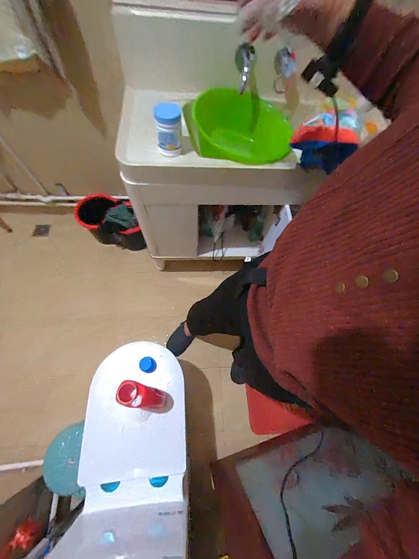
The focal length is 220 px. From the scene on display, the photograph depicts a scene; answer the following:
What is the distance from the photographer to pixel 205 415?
1135 mm

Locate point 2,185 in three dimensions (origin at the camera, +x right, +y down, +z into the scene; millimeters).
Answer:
(-1163, -531, 1223)

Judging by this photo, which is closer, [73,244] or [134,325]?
[134,325]

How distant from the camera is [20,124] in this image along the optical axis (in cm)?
99.0

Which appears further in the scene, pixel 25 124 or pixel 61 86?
pixel 25 124

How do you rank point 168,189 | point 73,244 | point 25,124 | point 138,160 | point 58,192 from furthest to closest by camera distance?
1. point 73,244
2. point 58,192
3. point 25,124
4. point 168,189
5. point 138,160

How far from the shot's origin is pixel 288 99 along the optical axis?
830 millimetres

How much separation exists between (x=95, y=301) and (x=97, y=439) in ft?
2.601

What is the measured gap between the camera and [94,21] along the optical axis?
2.306ft

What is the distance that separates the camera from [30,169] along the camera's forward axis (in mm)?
1199

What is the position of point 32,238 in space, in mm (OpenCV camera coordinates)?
(-1148, -264, 1409)

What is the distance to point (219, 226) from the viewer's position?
114.8cm

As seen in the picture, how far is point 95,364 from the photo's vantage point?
49.48 inches

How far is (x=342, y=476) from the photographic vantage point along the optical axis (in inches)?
24.03

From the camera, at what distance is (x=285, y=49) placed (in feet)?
2.112

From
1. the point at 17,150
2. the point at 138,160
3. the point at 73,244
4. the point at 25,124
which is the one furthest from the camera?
the point at 73,244

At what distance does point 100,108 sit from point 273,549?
166.4 cm

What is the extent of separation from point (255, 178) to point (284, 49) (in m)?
0.357

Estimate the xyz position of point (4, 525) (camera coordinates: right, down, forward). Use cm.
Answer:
(-62.8, 75.4, 66.6)

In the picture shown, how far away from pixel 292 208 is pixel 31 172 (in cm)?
140.8

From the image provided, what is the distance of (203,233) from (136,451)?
0.953m

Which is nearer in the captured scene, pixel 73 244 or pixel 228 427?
pixel 228 427

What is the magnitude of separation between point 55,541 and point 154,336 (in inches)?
32.11
